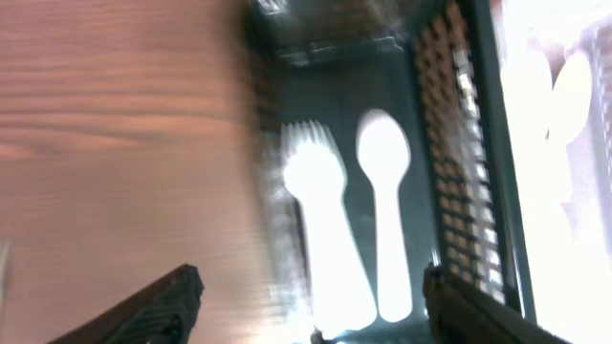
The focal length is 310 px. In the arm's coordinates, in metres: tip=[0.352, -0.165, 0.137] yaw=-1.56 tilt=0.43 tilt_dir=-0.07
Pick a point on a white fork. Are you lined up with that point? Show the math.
White fork: at (325, 234)
Where the gripper would land: (300, 210)
Gap right in the image ≈ 0.020 m
Gap up in the image ≈ -0.019 m
Image right, in the arm's axes = (cos(yaw), sin(yaw)) = (cos(-1.56), sin(-1.56)) = (0.011, -1.000)
Image up, in the arm's axes = (-sin(yaw), cos(yaw)) = (1.000, 0.011)
Move = gap right × image right + gap up × image up = 0.020 × (0.011, -1.000) + (-0.019) × (1.000, 0.011) = (-0.019, -0.020) m
Target = tip + move = (0.352, -0.165) + (-0.019, -0.020) = (0.333, -0.185) m
Distance to move = √((-0.019)² + (-0.020)²) = 0.028 m
Lined up (within 0.02 m)? 0.028 ≥ 0.02, so no
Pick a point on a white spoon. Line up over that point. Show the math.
White spoon: at (384, 210)
Where the gripper would land: (300, 210)
Gap right in the image ≈ 0.066 m
Gap up in the image ≈ 0.000 m
Image right, in the arm's axes = (cos(yaw), sin(yaw)) = (cos(-1.56), sin(-1.56)) = (0.011, -1.000)
Image up, in the arm's axes = (-sin(yaw), cos(yaw)) = (1.000, 0.011)
Move = gap right × image right + gap up × image up = 0.066 × (0.011, -1.000) + 0.000 × (1.000, 0.011) = (0.001, -0.066) m
Target = tip + move = (0.352, -0.165) + (0.001, -0.066) = (0.353, -0.231) m
Distance to move = √(0.001² + (-0.066)²) = 0.066 m
Lined up already (within 0.02 m)? 0.066 ≥ 0.02, so no
